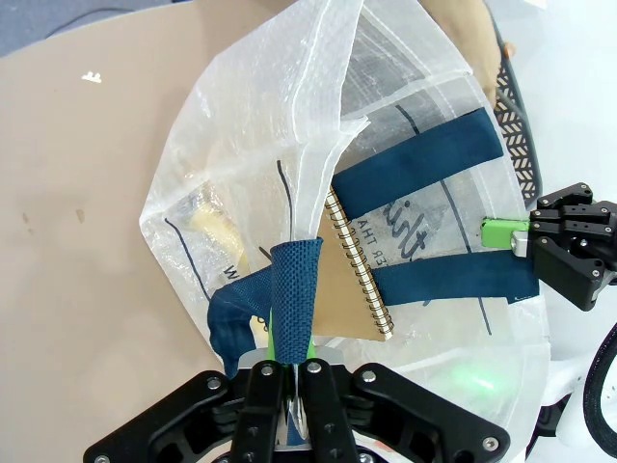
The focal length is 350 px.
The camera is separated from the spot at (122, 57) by 29.0 centimeters.
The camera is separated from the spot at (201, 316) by 32.6 centimeters.
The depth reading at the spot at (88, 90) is 27.6 centimeters.
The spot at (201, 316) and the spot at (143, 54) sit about 27.4 centimeters from each other.
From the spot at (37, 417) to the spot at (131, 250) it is 20.8 centimeters.
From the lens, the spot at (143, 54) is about 30.0 centimeters away.
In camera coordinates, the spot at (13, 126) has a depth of 24.0 centimeters.
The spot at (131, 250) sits 30.4 centimeters from the camera.
